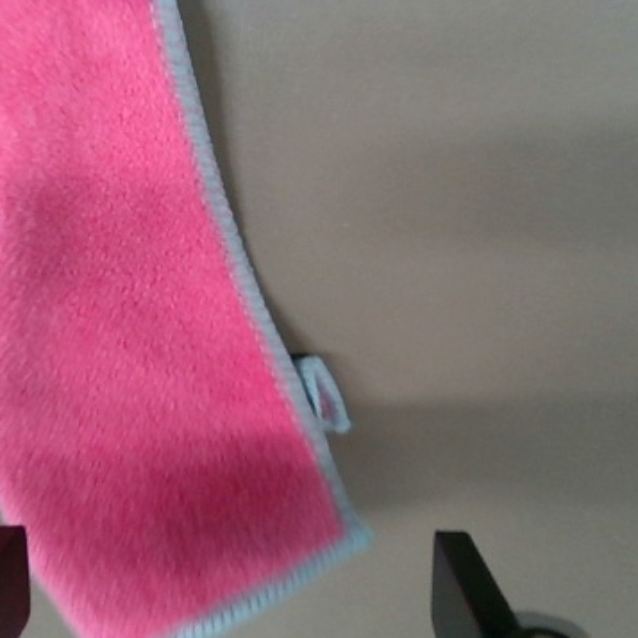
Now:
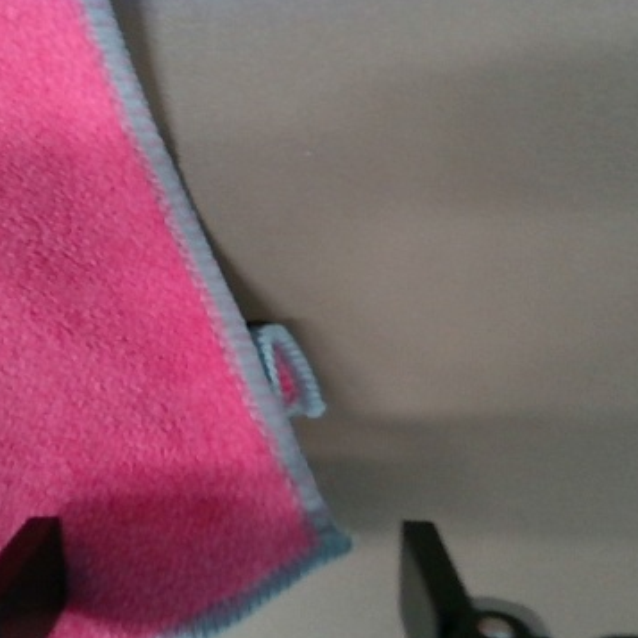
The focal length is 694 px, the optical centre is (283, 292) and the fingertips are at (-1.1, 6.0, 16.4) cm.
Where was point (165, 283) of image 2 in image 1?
[227, 324]
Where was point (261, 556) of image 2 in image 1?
[305, 541]
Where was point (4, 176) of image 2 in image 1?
[109, 236]
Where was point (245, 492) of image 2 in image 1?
[293, 489]
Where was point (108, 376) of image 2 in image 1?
[181, 397]
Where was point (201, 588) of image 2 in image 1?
[256, 565]
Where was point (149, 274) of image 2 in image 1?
[215, 317]
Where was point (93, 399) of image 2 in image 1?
[168, 415]
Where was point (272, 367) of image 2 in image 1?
[314, 392]
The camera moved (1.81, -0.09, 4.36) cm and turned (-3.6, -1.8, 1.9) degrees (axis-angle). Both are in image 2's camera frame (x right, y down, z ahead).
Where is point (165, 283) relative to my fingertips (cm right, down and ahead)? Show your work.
Same point in image 1: (227, 324)
Lens distortion: small
Corrected for the turn = (227, 324) rotated by (3.6, 1.8, -1.9) degrees = (249, 282)
Disparity in x = 249 - 165 = 84 px
Pixels from centre = 249 - 283 = -34 px
Depth = (focal length * move right - pixels from centre * move ahead) / disparity = (694 * 1.81 - (-34) * 4.36) / 84 = (1256.14 - (-148.24)) / 84 = 1404.38 / 84 = 16.7 cm
Right of the camera = (x - centre x) * depth / focal length = (165 - 283) * 16.7 / 694 = -2.8 cm
Down from the camera = (y - centre y) * depth / focal length = (283 - 292) * 16.7 / 694 = -0.2 cm
Offset = (right, down, depth) - fingertips = (-2.8, -0.2, 16.7) - (-1.1, 6.0, 16.4) = (-1.7, -6.2, 0.3) cm
Would the fingertips close on that exact spot? no
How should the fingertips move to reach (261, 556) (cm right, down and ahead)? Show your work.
Same point in image 1: (305, 541)
Lens distortion: small
Corrected for the turn = (305, 541) rotated by (3.6, 1.8, -1.9) degrees = (334, 492)
Disparity in x = 334 - 261 = 73 px
Pixels from centre = 334 - 283 = 51 px
Depth = (focal length * move right - pixels from centre * move ahead) / disparity = (694 * 1.81 - 51 * 4.36) / 73 = (1256.14 - 222.36) / 73 = 1033.78 / 73 = 14.2 cm
Right of the camera = (x - centre x) * depth / focal length = (261 - 283) * 14.2 / 694 = -0.5 cm
Down from the camera = (y - centre y) * depth / focal length = (556 - 292) * 14.2 / 694 = 5.4 cm
Offset = (right, down, depth) - fingertips = (-0.5, 5.4, 14.2) - (-1.1, 6.0, 16.4) = (0.6, -0.6, -2.2) cm
Would the fingertips close on that exact spot? yes
